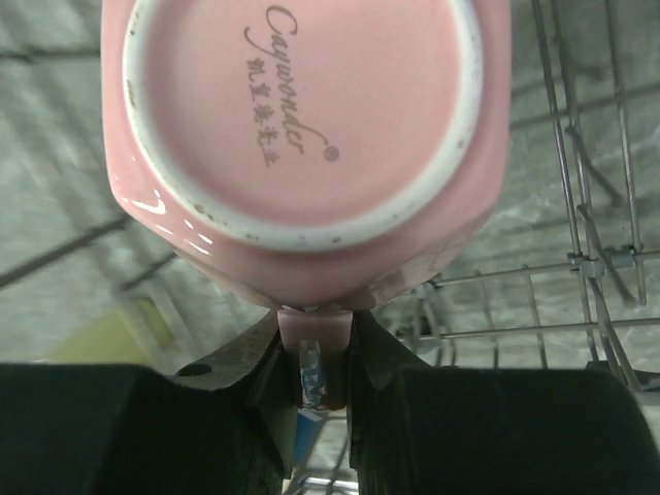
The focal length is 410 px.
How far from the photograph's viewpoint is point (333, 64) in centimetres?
6.5

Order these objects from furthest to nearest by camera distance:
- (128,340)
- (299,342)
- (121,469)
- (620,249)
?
(128,340), (620,249), (299,342), (121,469)

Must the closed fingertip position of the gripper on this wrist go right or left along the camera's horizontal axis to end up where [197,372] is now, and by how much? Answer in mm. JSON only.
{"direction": "left", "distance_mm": 20}

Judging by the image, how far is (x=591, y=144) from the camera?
24.0cm

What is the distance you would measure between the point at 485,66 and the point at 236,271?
54 millimetres

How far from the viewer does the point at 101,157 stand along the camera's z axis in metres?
0.37

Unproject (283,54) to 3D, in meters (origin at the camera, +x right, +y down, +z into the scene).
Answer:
(-0.009, -0.031, 0.064)

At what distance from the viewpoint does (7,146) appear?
0.40 meters

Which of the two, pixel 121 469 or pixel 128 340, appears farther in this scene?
pixel 128 340

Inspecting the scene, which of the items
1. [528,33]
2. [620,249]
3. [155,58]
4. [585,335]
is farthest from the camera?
[585,335]

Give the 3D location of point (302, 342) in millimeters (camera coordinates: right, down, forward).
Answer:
(-8, 22, 90)

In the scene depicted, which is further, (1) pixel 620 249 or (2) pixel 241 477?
(1) pixel 620 249

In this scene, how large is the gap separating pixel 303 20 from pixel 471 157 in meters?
0.04

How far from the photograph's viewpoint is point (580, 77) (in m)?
0.23

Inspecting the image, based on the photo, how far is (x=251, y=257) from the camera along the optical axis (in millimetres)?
66

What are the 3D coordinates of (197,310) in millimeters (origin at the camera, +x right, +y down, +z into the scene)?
(-145, 68, 418)

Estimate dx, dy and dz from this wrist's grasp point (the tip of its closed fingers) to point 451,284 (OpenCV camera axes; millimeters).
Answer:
(92, 11, 162)

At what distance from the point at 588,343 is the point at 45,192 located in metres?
0.52

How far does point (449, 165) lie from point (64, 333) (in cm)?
60.5

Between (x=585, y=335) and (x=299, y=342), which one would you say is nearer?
(x=299, y=342)

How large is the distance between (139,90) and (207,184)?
1.8cm

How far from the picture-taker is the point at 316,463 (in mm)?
473

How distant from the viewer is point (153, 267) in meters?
0.41

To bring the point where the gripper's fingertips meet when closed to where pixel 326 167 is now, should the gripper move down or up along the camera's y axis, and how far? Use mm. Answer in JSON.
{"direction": "up", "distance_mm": 31}

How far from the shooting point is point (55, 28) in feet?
1.06

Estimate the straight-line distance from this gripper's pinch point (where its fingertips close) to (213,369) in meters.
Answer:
0.08

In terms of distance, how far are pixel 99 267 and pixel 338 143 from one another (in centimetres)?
45.9
